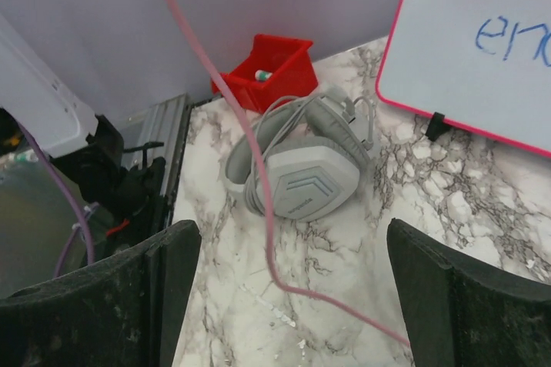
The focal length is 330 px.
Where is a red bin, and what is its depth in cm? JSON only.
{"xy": [291, 70], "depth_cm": 51.1}
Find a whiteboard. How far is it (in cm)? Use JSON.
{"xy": [511, 63], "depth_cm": 34.5}
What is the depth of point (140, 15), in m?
0.586
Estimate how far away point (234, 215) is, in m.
0.455
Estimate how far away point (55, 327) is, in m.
0.064
